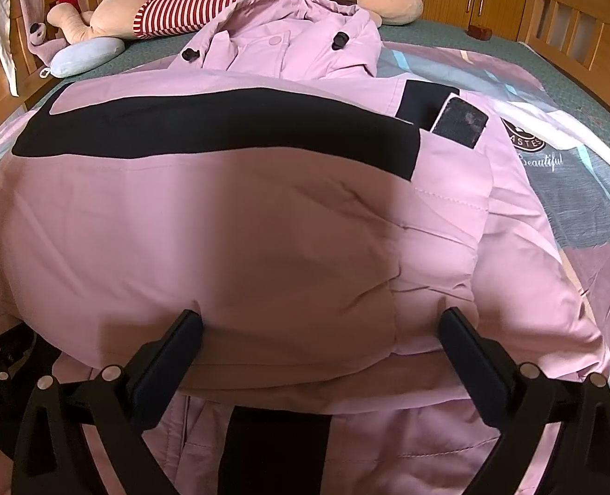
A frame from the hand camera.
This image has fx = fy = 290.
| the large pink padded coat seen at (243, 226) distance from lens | 4.4 inches |
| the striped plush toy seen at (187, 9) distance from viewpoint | 21.4 inches |
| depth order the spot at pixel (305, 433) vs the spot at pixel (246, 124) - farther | the spot at pixel (246, 124) |
